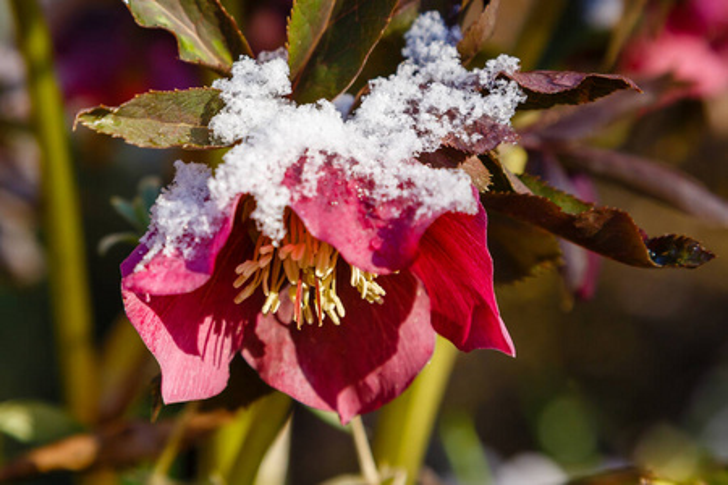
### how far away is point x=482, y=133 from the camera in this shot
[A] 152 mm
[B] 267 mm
A

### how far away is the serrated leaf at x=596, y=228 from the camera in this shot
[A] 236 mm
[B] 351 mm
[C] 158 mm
C

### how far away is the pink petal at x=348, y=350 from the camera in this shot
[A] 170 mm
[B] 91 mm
A

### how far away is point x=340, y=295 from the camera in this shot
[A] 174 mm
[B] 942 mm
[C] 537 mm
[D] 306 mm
A

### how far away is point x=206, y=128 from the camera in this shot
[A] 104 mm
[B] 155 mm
B

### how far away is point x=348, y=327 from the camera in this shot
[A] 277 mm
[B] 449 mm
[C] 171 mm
C

